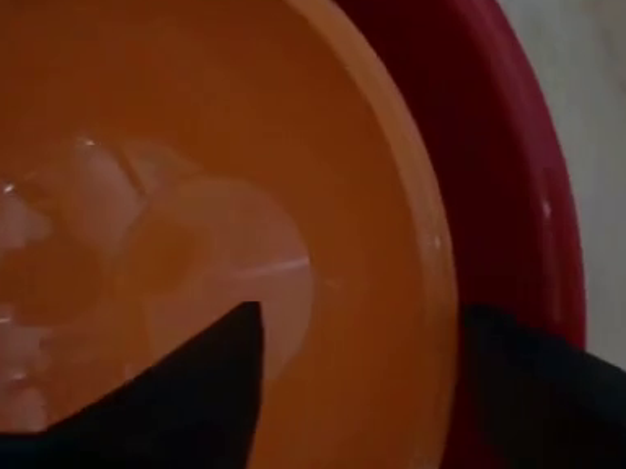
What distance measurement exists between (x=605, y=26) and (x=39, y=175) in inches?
7.91

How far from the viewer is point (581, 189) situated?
7.57 inches

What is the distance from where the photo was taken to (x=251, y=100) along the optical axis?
145 millimetres

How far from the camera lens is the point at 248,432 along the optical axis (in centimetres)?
9.3

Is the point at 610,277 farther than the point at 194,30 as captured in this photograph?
Yes

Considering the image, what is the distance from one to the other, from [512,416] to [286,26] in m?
0.096

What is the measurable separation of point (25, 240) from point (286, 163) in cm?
8.4

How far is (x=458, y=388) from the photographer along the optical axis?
107mm

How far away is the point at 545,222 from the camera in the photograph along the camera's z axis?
9.9 cm

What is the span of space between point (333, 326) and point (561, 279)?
0.063 m

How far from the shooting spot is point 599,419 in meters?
0.063

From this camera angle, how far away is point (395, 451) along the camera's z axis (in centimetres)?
11.4

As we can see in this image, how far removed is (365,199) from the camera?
131mm

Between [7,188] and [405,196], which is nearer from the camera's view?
[405,196]

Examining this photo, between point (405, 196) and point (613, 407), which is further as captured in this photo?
point (405, 196)

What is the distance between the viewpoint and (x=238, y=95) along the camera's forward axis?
146 millimetres

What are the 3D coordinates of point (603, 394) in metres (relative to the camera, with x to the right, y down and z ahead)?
(0.037, 0.020, 0.067)

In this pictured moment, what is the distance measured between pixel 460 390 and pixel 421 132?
5.5cm

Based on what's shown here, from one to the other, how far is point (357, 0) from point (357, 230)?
5.5cm

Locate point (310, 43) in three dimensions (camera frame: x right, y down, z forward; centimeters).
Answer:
(-0.1, -4.5, 12.3)

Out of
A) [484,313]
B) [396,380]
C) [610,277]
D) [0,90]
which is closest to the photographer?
[484,313]

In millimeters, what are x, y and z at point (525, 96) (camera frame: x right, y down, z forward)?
(40, -26, 98)

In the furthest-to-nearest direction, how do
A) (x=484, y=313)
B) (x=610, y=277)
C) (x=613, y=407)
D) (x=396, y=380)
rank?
(x=610, y=277) → (x=396, y=380) → (x=484, y=313) → (x=613, y=407)
